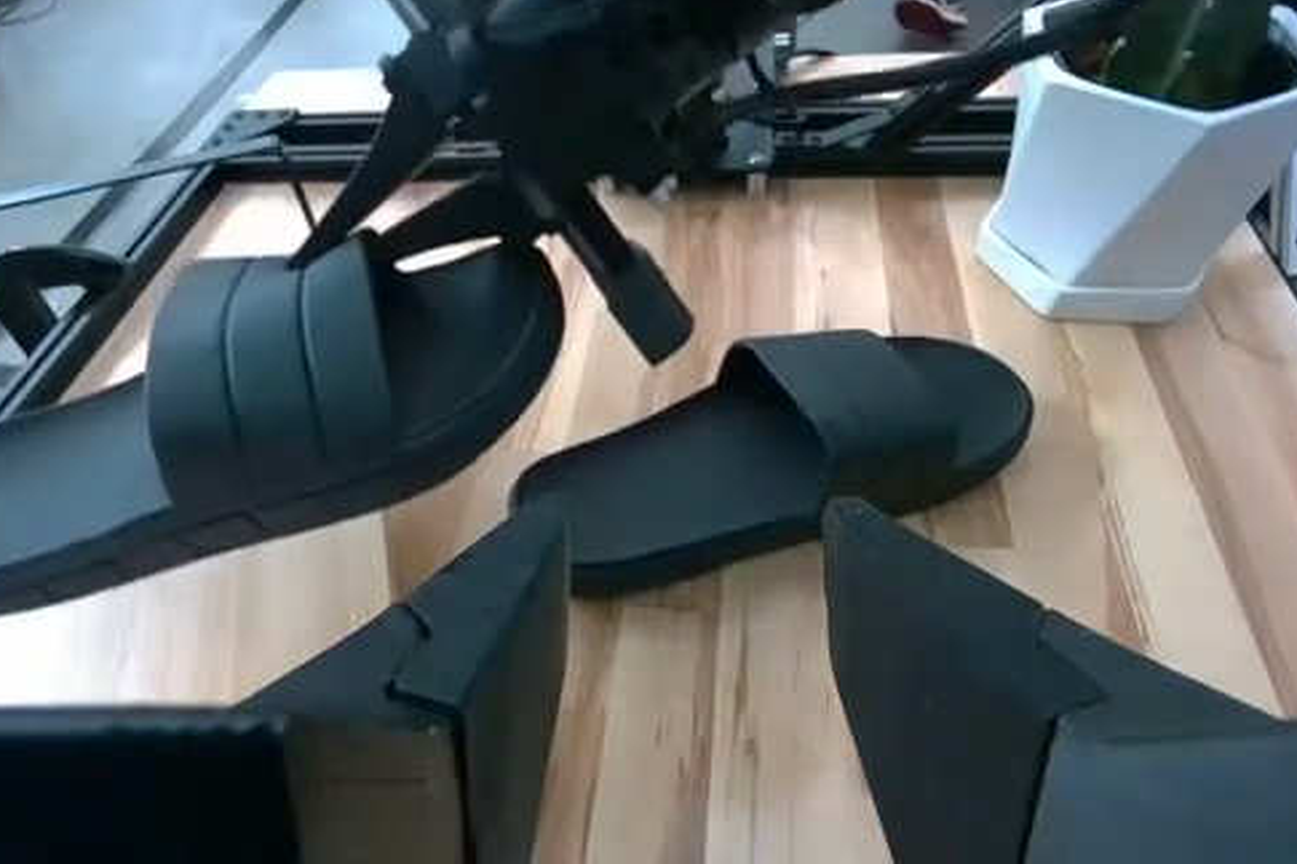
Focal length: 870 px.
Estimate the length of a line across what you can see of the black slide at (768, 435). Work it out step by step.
Actual size ≈ 10.1 cm
Opposite edges: (741, 341), (799, 541)
Size in pixels = √((799 - 741)² + (541 - 341)²) = 208 px
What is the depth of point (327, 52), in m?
2.92
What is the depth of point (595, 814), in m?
0.34
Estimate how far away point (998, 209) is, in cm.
52.4
